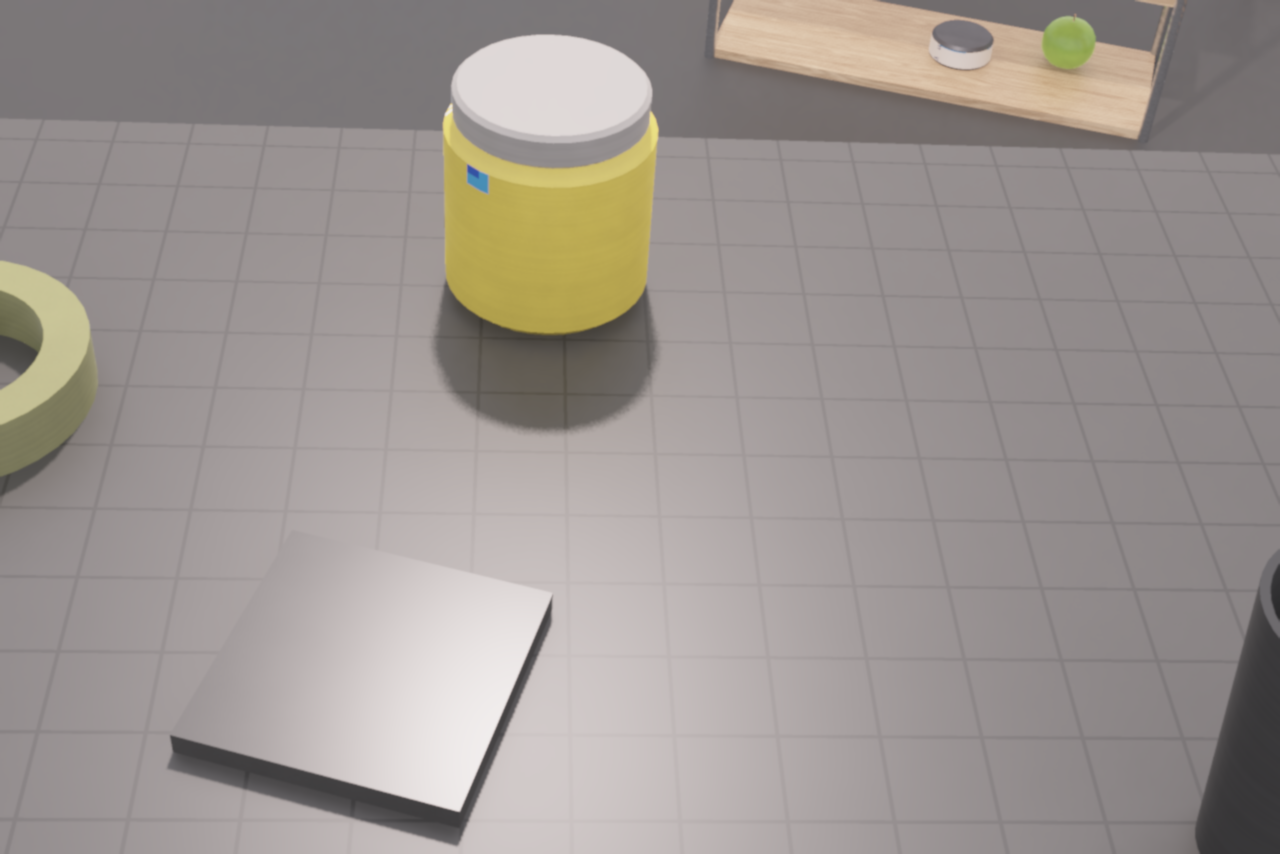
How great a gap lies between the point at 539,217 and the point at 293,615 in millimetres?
189

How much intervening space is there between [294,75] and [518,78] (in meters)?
1.80

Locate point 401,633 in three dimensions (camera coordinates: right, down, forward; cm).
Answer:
(-8.1, 7.0, 63.2)

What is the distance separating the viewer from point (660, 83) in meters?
2.50

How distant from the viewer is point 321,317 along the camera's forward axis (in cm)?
77.2

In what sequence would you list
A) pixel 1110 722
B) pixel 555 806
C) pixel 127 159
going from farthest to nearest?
pixel 127 159 > pixel 1110 722 > pixel 555 806

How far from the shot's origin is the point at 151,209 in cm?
82.1

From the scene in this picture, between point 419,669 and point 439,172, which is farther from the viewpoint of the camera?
point 439,172

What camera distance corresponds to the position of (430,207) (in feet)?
2.74

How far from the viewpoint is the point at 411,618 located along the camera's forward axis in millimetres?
638

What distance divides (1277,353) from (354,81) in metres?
1.84

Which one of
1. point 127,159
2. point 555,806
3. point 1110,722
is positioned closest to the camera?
point 555,806

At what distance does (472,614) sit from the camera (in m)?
0.64

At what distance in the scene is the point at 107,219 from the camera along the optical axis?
0.81 meters

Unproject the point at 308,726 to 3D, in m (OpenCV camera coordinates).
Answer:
(-0.107, 0.097, 0.600)

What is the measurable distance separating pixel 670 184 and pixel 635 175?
129 millimetres

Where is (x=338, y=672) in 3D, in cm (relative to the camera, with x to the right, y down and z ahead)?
(-10.0, 8.2, 61.8)

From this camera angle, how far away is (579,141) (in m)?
0.71

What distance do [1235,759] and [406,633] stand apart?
0.27 metres

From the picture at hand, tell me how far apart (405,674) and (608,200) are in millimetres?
214

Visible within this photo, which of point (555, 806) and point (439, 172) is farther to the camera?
point (439, 172)

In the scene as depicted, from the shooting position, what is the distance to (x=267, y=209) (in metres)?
0.83

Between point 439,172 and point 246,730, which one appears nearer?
point 246,730
